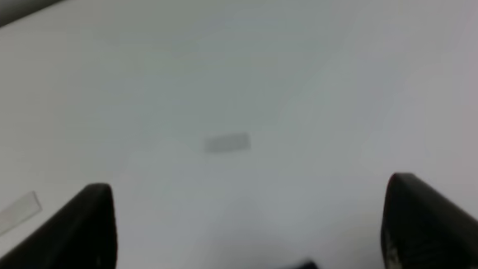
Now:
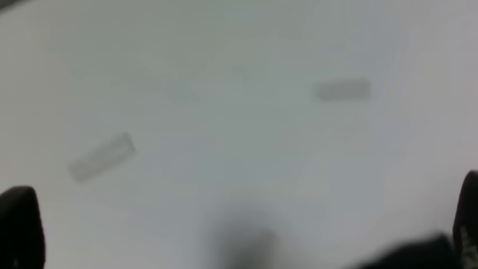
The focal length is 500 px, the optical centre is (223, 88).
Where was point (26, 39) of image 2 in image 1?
out of view
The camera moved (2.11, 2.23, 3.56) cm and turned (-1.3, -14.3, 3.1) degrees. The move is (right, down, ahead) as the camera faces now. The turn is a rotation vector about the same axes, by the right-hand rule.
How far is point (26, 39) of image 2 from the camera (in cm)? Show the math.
In image 1: out of view, so can't triangulate
Depth ≈ 33.4 cm
